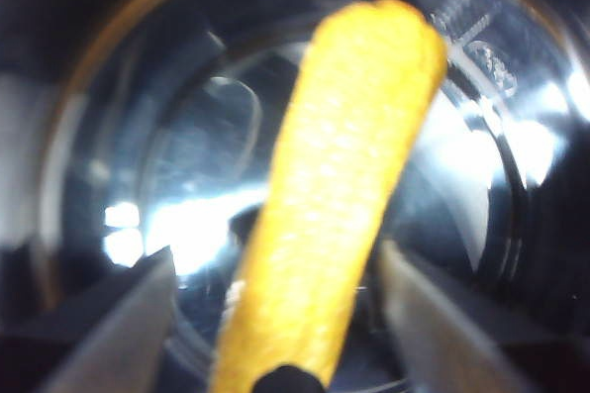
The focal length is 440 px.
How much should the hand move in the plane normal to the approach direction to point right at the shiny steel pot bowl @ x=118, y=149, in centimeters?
Left: 5.4cm; up: 2.3cm
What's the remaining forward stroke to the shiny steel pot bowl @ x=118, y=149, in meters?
Around 0.024m
